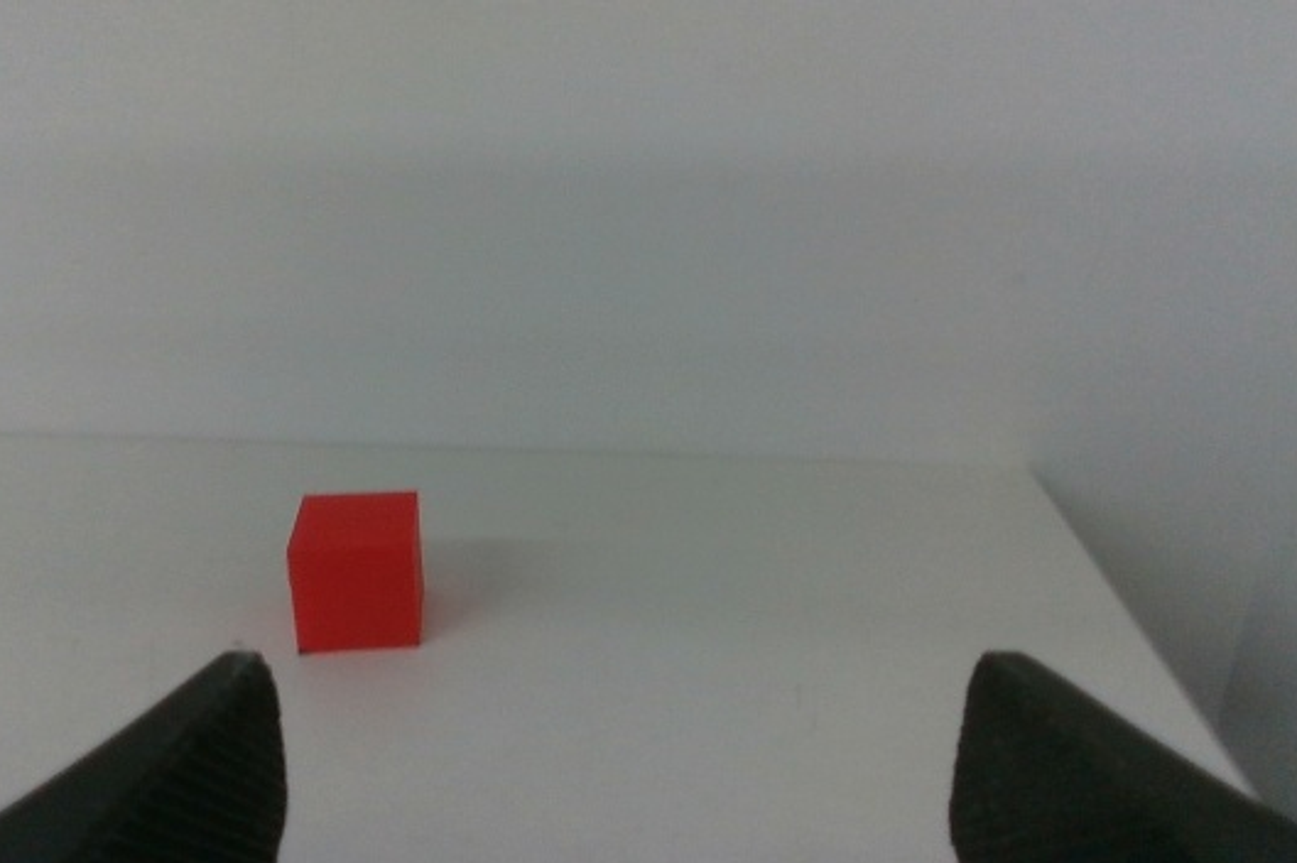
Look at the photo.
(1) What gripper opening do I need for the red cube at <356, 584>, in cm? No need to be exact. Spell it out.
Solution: five centimetres
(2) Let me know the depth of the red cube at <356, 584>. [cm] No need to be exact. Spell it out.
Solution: forty-five centimetres
